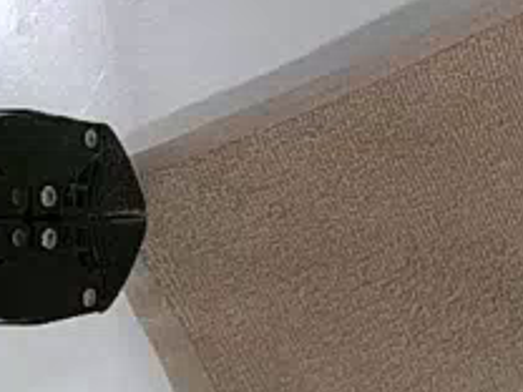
Q1. Please tell me the depth of the towel at (x=491, y=229) as seen from the camera.
Options: 21.3 cm | 30.8 cm | 14.7 cm | 44.6 cm
A1. 21.3 cm

Q2. Point (x=318, y=54) — depth?
Options: 87.3 cm | 20.5 cm | 33.2 cm | 53.8 cm
A2. 20.5 cm

Q3. How far is point (x=425, y=11) from where the picture was taken?
Options: 40.4 cm | 9.8 cm | 19.9 cm
A3. 19.9 cm

Q4. How far does the camera sit from point (x=295, y=350)?
Options: 13.8 cm | 21.9 cm
A4. 21.9 cm

Q5. What distance is point (x=310, y=287) from the camera at?
Options: 12.2 cm | 22.1 cm | 6.7 cm | 3.7 cm
A5. 22.1 cm

Q6. Report the point-to-point distance between point (x=310, y=287) and the towel at (x=491, y=229).
Options: 1.9 cm | 7.8 cm | 4.9 cm | 3.1 cm
A6. 7.8 cm

